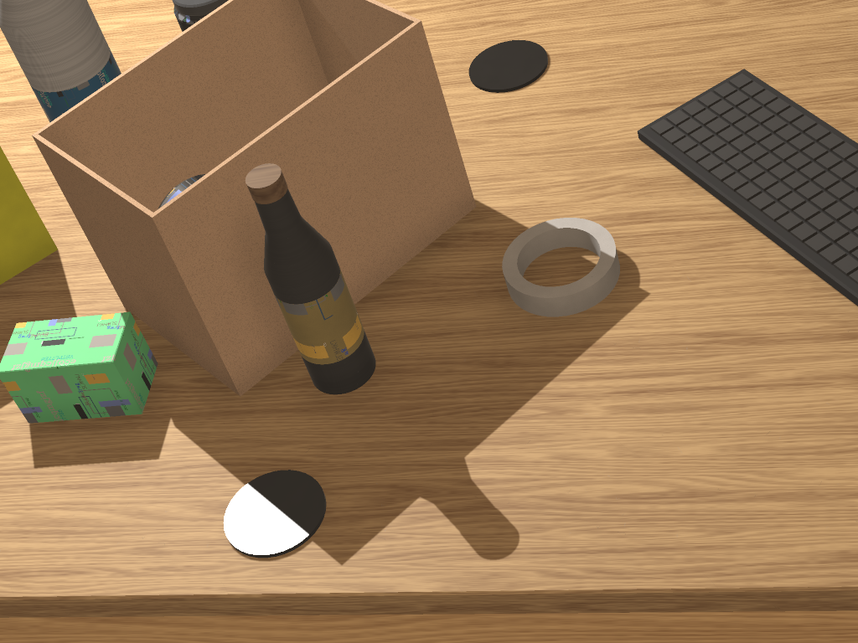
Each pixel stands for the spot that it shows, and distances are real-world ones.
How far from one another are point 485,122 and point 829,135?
1.163 feet

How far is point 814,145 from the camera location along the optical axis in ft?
4.675

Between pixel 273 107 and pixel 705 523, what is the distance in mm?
632

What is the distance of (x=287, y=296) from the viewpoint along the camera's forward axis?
1292 mm

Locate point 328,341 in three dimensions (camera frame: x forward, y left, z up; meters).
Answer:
(1.327, 0.086, -0.017)

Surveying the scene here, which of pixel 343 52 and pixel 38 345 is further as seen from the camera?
pixel 343 52

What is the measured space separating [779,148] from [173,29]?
0.795 m

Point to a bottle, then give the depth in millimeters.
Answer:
(310, 289), 1285 millimeters

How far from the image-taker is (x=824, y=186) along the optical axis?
1.384 m

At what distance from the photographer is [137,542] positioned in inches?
51.56

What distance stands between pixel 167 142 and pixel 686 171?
49.1 cm

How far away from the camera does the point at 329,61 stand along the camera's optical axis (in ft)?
5.060

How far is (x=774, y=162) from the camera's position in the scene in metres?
1.422

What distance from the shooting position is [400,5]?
179.0 cm

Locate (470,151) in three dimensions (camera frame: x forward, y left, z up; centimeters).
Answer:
(156.9, -4.2, 17.1)

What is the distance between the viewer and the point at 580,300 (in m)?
1.363

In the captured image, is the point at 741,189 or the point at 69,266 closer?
the point at 741,189
